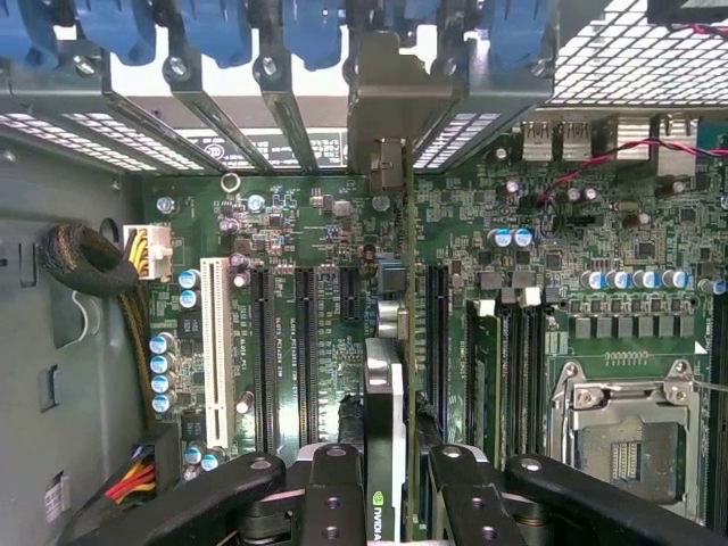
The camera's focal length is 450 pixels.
(1) distance from camera to the surface at <697, 29> (inches)?
Solution: 4.1
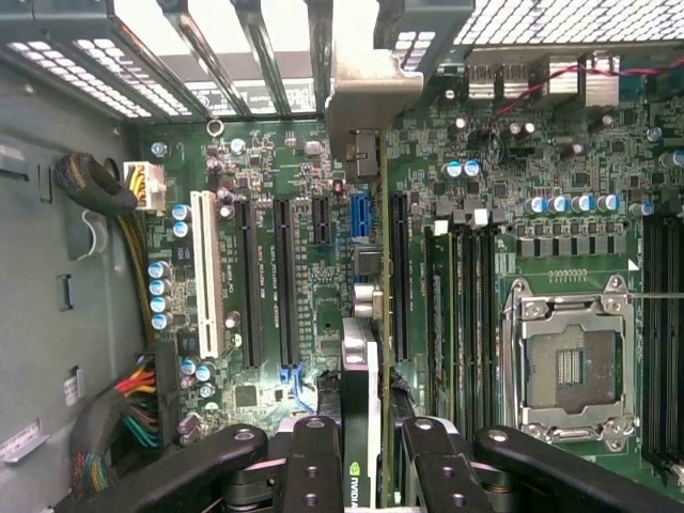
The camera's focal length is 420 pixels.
(2) distance from camera to the surface at <40, 165> (inches)?
Solution: 6.2
